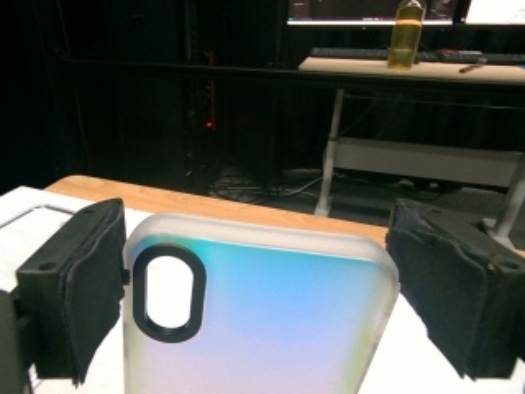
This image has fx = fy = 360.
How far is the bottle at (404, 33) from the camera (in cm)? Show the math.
Actual span ~ 7.4 cm
Edges: (392, 32), (418, 36)
Apparent span = sqrt((418 - 392)**2 + (36 - 32)**2) = 26 px
Distance = focal length * actual span / apparent span = 360 * 7.4 / 26 = 102.5 cm
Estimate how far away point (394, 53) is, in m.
1.088
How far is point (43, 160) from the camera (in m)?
1.351
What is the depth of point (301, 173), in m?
2.081
